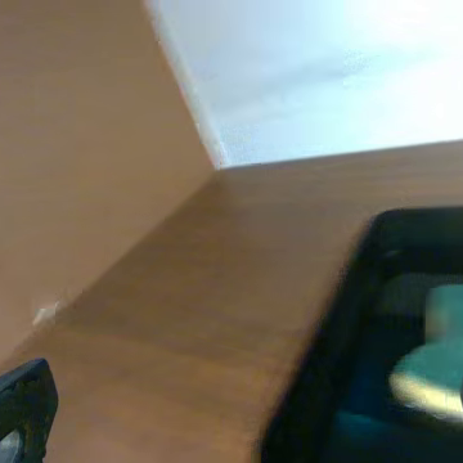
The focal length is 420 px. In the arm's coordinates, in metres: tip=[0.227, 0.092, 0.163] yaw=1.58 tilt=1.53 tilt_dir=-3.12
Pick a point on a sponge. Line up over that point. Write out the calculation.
Sponge: pixel (461, 341)
Going straight down, the gripper lands: below the image
Error right in the image ≈ 0.083 m
Error up in the image ≈ 0.125 m
Image right, in the arm's axes = (cos(yaw), sin(yaw)) = (cos(1.58), sin(1.58)) = (-0.009, 1.000)
Image up, in the arm's axes = (-sin(yaw), cos(yaw)) = (-1.000, -0.009)
Move = error right · image right + error up · image up = 0.083 · (-0.009, 1.000) + 0.125 · (-1.000, -0.009) = (-0.126, 0.082) m
New position = tip + move = (0.227, 0.092) + (-0.126, 0.082) = (0.101, 0.174) m
Length of the move = √((-0.126)² + 0.082²) = 0.150 m
Lined up to begin with (within 0.02 m)? 0.150 ≥ 0.02, so no
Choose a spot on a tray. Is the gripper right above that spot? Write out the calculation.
Tray: pixel (364, 277)
Going straight down, the gripper lands: below the image
Error right in the image ≈ 0.043 m
Error up in the image ≈ 0.235 m
Image right, in the arm's axes = (cos(yaw), sin(yaw)) = (cos(1.58), sin(1.58)) = (-0.009, 1.000)
Image up, in the arm's axes = (-sin(yaw), cos(yaw)) = (-1.000, -0.009)
Move = error right · image right + error up · image up = 0.043 · (-0.009, 1.000) + 0.235 · (-1.000, -0.009) = (-0.235, 0.041) m
New position = tip + move = (0.227, 0.092) + (-0.235, 0.041) = (-0.008, 0.133) m
Length of the move = √((-0.235)² + 0.041²) = 0.239 m
Lined up (within 0.02 m)? 0.239 ≥ 0.02, so no
